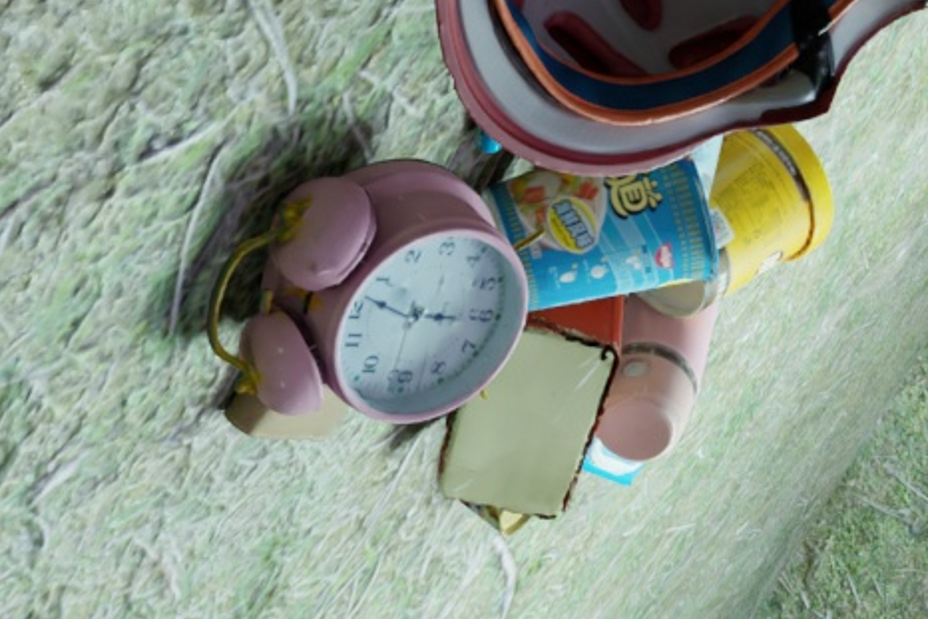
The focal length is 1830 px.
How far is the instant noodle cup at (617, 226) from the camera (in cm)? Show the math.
Edge pixels: (499, 225), (707, 188)
Actual span: about 11.4 cm
Span in pixels = sqrt((707 - 499)^2 + (225 - 188)^2) = 211 px
Depth = focal length * actual span / span in pixels = 1830 * 11.4 / 211 = 98.9 cm
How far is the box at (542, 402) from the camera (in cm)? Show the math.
Edge pixels: (580, 303), (503, 533)
Actual span: about 14.5 cm
Span in pixels = sqrt((580 - 503)^2 + (533 - 303)^2) = 243 px
Depth = focal length * actual span / span in pixels = 1830 * 14.5 / 243 = 109.2 cm
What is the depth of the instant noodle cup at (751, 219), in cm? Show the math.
Edge pixels: (790, 124), (689, 317)
Actual span: about 14.4 cm
Span in pixels = sqrt((790 - 689)^2 + (317 - 124)^2) = 218 px
Depth = focal length * actual span / span in pixels = 1830 * 14.4 / 218 = 120.9 cm
